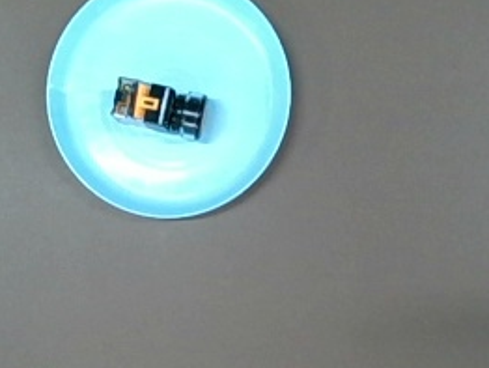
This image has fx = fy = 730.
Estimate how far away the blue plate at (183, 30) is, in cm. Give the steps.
True span ≈ 18.6 cm
Edges: (47, 94), (290, 94)
Span in pixels = 290 − 47 = 243 px
Depth = focal length × true span ÷ span in pixels = 730 × 18.6 ÷ 243 = 55.9 cm
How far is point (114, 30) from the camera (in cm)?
55.7
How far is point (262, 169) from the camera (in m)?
0.546
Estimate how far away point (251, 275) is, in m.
0.566
